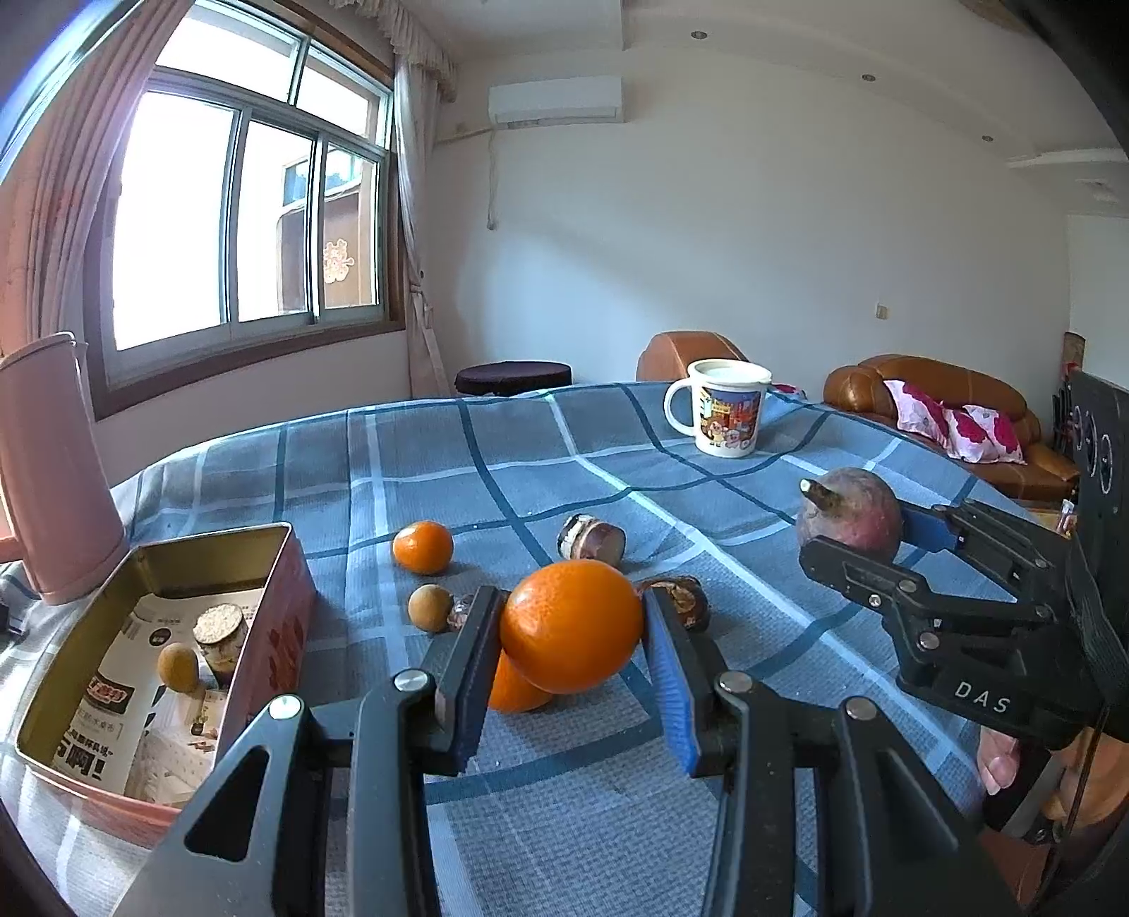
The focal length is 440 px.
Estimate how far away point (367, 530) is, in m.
0.312
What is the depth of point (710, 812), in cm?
12.0
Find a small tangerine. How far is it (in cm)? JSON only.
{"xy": [423, 547], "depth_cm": 25.8}
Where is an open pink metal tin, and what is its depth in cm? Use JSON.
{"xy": [279, 621], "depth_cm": 17.1}
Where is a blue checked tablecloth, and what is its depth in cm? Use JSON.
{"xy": [741, 606], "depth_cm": 23.4}
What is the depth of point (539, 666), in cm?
9.9
